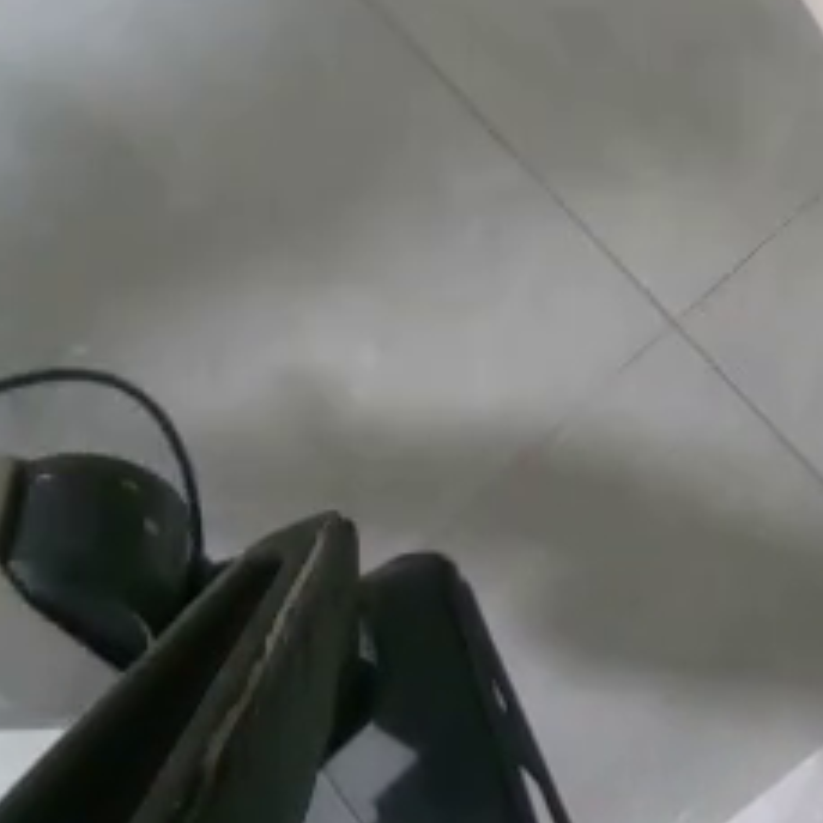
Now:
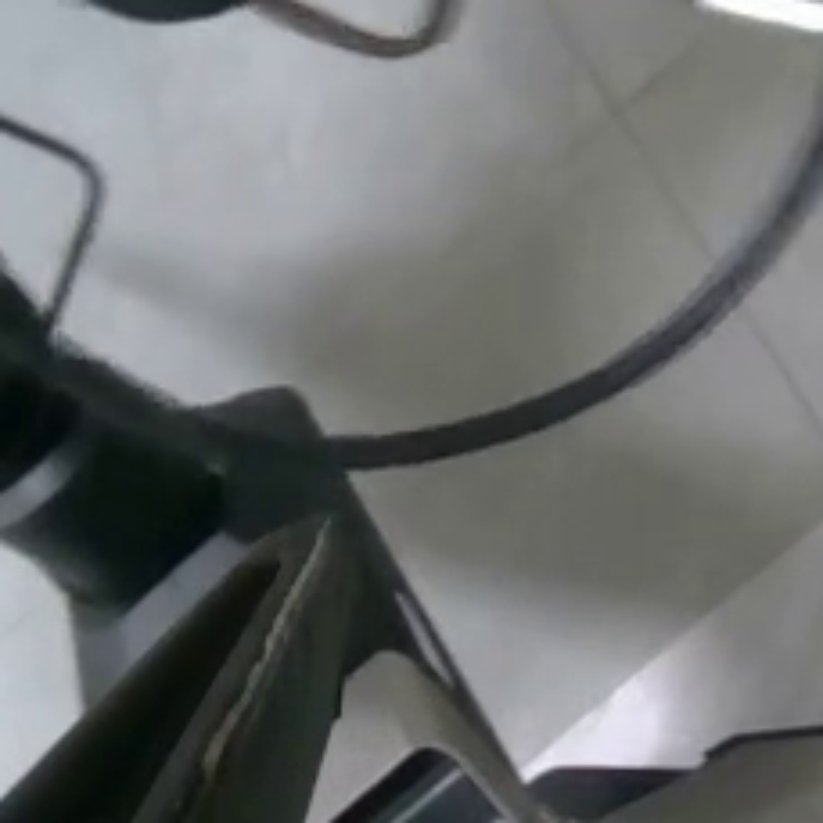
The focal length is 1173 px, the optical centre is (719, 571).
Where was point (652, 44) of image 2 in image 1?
[702, 270]
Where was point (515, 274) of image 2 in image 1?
[584, 473]
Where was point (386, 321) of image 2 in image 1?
[459, 520]
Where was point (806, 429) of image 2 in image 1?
out of view
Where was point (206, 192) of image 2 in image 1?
[274, 429]
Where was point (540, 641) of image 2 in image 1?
[640, 779]
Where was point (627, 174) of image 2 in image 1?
[687, 382]
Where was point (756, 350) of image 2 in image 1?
out of view
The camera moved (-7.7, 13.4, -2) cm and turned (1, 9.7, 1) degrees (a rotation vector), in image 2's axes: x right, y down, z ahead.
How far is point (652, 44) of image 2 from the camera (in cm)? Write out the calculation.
Same point in image 1: (702, 270)
Lens distortion: small
Without the rotation = (702, 270) rotated by (-1, -9.7, -1) degrees = (496, 289)
Disparity in y = 289 - 44 = 245 px
Pixels from centre = 289 - 571 = -282 px
Depth = (focal length × move down - pixels from centre × move ahead) / disparity = (1173 × 13.4 - (-282) × (-2)) / 245 = (15718.2 - 564) / 245 = 15154.2 / 245 = 61.9 cm
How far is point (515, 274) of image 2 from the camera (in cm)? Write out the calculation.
Same point in image 1: (584, 473)
Lens distortion: small
Without the rotation = (584, 473) rotated by (-1, -9.7, -1) degrees = (375, 495)
Disparity in y = 495 - 274 = 221 px
Pixels from centre = 495 - 571 = -76 px
Depth = (focal length × move down - pixels from centre × move ahead) / disparity = (1173 × 13.4 - (-76) × (-2)) / 221 = (15718.2 - 152) / 221 = 15566.2 / 221 = 70.4 cm
